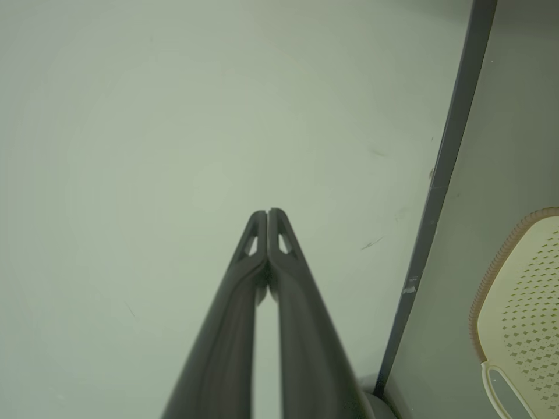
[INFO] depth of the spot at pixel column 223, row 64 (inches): 17.5
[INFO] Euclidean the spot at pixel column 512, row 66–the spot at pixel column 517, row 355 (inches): 17.2
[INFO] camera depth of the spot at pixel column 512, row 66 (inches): 18.3
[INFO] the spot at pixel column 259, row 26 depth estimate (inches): 16.7
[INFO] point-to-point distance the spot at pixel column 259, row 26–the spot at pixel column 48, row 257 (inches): 23.9
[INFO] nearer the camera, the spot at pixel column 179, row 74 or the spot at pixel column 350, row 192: spot at pixel column 179, row 74
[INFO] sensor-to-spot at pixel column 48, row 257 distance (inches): 21.9
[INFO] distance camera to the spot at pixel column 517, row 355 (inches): 16.7
